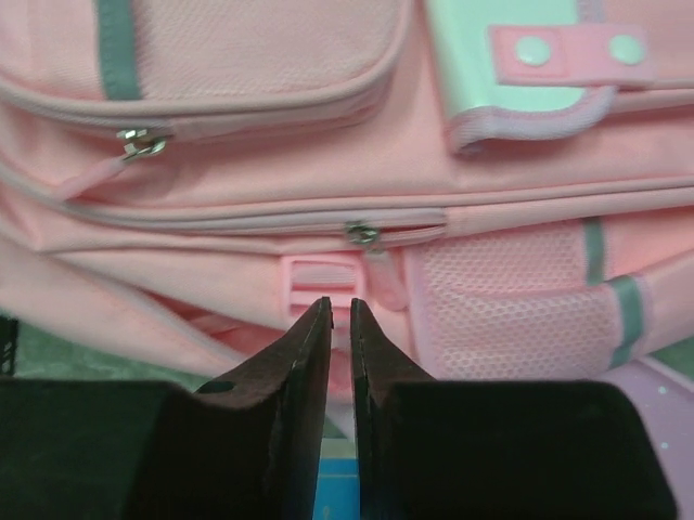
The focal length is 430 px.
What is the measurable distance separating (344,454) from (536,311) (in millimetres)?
123

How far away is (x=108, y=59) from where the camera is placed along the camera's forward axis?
13.5cm

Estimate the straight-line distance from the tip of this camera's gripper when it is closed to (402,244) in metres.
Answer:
0.036

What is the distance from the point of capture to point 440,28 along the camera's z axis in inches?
5.95

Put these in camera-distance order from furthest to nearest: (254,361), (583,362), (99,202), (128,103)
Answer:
(583,362) → (99,202) → (128,103) → (254,361)

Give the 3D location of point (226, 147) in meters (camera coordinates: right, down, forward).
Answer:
(-0.048, -0.040, 0.156)

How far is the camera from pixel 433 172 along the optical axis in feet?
0.516

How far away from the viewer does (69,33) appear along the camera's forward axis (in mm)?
134

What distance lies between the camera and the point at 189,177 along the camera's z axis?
15.6cm

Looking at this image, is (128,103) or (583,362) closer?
(128,103)

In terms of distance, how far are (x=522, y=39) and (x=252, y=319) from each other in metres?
0.143

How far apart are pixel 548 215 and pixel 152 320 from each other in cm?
16.6

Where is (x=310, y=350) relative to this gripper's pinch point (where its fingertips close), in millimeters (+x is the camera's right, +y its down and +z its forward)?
(-5, 3, -52)

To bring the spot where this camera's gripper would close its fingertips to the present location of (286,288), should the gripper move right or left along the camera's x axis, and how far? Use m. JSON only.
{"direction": "left", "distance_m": 0.021}

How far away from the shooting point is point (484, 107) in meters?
0.142

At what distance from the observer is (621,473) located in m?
0.029

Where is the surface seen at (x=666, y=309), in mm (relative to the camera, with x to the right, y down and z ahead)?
(127, 21, 172)

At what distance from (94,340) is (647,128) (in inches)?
9.44

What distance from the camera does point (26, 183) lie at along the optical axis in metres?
0.141

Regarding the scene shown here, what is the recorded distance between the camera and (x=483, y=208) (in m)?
0.159

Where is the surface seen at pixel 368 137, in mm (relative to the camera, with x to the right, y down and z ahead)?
(5, -45, 157)

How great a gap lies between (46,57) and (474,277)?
0.165 m

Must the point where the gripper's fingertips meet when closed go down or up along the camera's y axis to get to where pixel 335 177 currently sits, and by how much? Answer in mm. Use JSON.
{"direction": "up", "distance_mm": 47}

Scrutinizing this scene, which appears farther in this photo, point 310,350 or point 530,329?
point 530,329

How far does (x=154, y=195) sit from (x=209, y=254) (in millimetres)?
29

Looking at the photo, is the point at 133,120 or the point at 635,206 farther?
the point at 635,206

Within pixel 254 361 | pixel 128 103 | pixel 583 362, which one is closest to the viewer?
pixel 254 361
